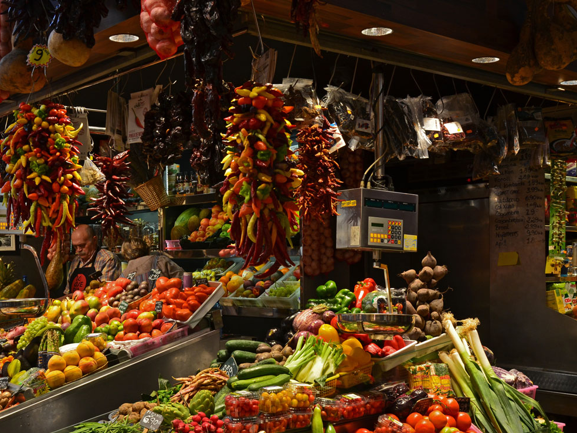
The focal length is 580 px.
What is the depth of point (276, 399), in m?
3.13
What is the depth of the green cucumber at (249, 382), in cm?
341.8
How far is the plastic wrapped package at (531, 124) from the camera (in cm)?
516.4
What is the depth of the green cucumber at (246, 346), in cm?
403.9
